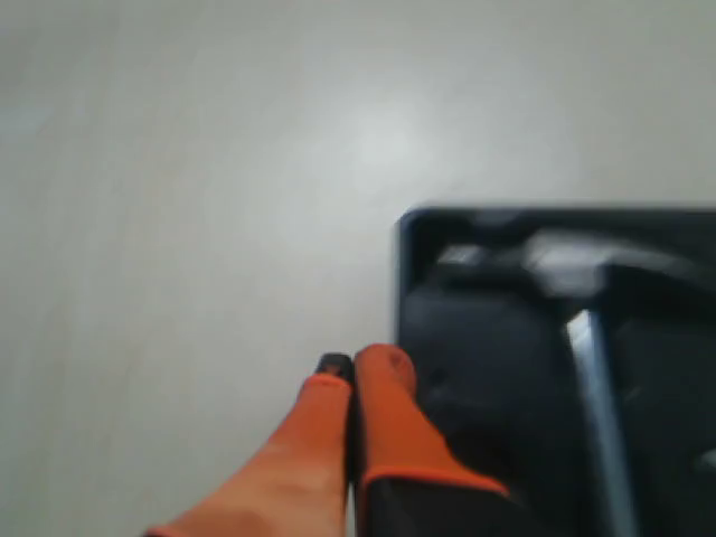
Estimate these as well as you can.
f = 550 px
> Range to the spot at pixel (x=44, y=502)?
about 19.9 centimetres
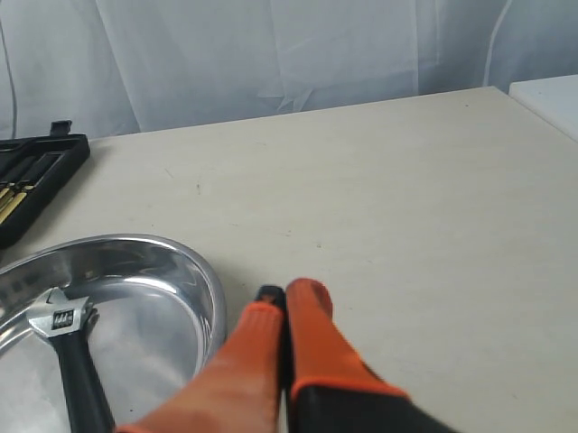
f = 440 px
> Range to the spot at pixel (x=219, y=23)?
about 66.6 centimetres
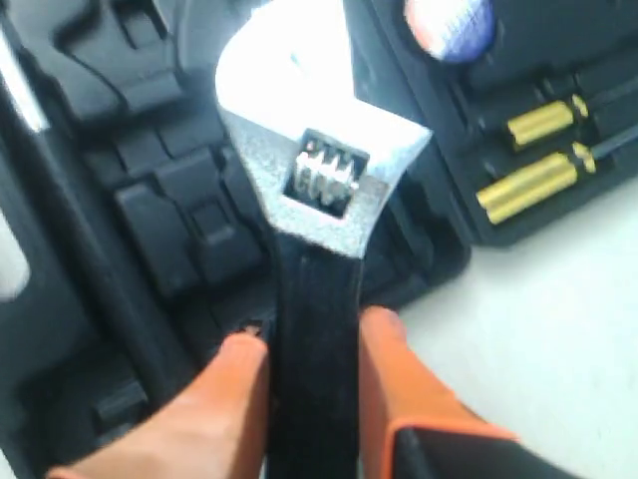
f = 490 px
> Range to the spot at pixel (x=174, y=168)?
about 22.0 centimetres
